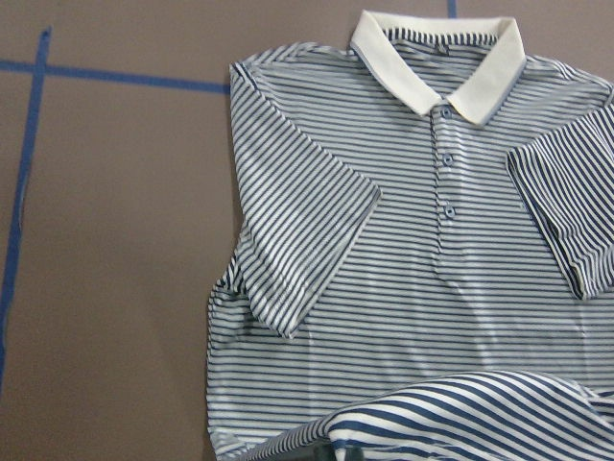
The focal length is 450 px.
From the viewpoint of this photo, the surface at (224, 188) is 16.0 inches away.
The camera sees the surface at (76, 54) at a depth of 15.8 inches.
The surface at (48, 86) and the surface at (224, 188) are 7.0 inches apart.
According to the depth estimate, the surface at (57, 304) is 14.4 inches from the camera.
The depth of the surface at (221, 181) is 16.0 inches.
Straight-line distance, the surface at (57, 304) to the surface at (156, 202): 4.6 inches.
